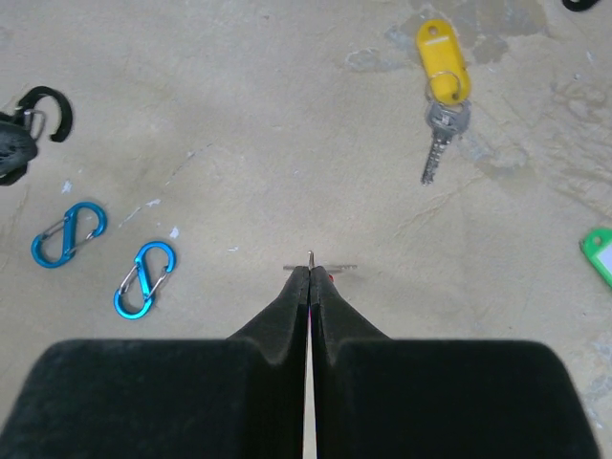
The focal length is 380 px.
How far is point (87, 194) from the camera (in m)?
0.23
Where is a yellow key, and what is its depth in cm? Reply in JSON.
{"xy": [449, 85], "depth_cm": 21.0}
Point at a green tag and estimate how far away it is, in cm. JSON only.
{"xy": [596, 246], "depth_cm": 21.9}
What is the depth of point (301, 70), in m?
0.22
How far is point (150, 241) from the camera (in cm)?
22.7
